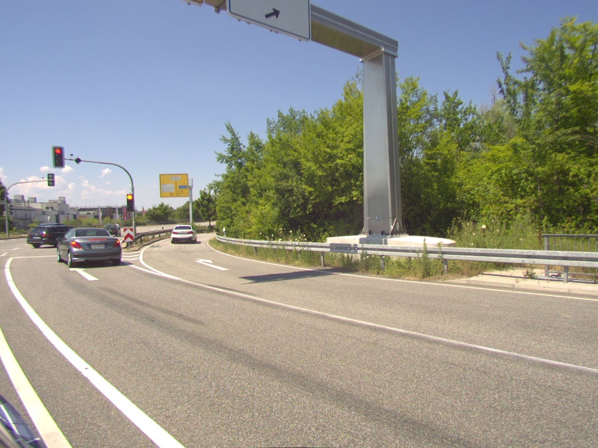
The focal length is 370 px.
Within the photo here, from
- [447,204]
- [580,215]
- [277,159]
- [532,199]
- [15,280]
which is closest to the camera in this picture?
[15,280]

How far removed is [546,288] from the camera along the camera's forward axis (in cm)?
781

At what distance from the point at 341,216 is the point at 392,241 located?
23.1 feet

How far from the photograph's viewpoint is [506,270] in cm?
969

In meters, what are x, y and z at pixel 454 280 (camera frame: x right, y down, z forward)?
(3.84, 1.37, 9.23)

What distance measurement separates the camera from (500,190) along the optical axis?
1484 centimetres

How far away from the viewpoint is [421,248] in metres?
10.3

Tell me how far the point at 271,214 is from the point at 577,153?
1325 cm

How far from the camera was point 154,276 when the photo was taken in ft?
36.1

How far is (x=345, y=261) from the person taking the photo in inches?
519

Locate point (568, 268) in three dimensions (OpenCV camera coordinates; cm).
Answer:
(577, 92, 800)

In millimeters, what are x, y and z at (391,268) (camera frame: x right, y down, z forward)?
(2708, 1267, 10863)

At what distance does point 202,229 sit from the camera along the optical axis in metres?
63.4

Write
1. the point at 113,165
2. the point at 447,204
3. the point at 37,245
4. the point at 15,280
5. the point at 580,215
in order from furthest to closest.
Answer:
the point at 113,165 > the point at 37,245 > the point at 447,204 > the point at 580,215 > the point at 15,280

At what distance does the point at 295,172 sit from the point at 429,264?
34.4 feet

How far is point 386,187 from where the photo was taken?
1352cm

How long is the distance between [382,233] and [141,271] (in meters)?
8.44

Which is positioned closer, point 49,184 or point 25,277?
point 25,277

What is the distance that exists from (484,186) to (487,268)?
6246 millimetres

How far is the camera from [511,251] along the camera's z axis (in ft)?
28.6

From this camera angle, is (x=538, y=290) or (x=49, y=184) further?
(x=49, y=184)

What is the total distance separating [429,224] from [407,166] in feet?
13.4

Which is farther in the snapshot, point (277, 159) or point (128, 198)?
point (128, 198)
